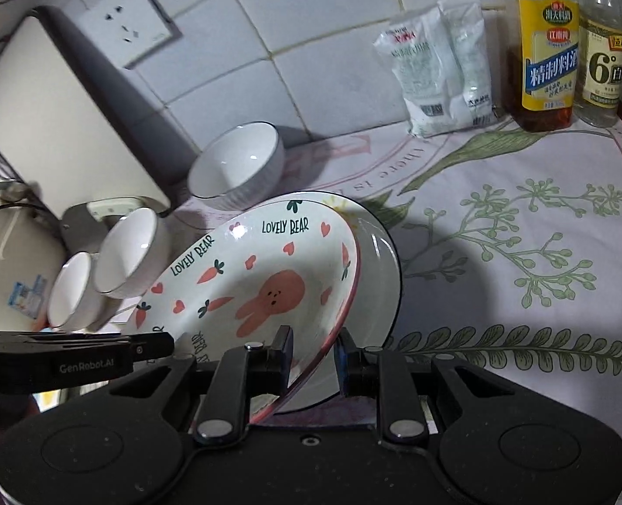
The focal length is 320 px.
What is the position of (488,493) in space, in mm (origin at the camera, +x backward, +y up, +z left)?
(-35, -38, -28)

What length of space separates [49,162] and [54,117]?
0.090 meters

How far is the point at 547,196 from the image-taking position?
241 mm

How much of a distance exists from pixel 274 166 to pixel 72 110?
277 mm

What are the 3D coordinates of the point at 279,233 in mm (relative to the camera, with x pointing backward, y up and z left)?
(-227, 13, 22)

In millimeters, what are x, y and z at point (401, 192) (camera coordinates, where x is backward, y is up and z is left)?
(-304, 58, -87)

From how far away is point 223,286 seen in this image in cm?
23.2

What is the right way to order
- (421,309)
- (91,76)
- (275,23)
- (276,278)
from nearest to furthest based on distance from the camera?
(276,278) < (421,309) < (275,23) < (91,76)

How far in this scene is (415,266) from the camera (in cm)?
26.0

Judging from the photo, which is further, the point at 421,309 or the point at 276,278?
the point at 421,309

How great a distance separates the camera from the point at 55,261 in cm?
47.8

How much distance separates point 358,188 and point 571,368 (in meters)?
0.259

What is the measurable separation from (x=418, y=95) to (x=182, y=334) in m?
0.298

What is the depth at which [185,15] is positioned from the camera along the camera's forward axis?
9.91 inches

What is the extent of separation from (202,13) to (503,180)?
34.3 cm

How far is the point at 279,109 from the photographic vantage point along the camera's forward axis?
362 millimetres

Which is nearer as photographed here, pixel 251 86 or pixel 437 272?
pixel 437 272

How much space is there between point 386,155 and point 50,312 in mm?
501

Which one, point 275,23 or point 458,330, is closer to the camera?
point 458,330

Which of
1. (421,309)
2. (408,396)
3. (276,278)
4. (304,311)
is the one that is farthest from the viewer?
(421,309)

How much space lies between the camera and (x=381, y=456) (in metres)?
0.050

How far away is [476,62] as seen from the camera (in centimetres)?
25.2

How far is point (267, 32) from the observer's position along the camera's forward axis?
278mm
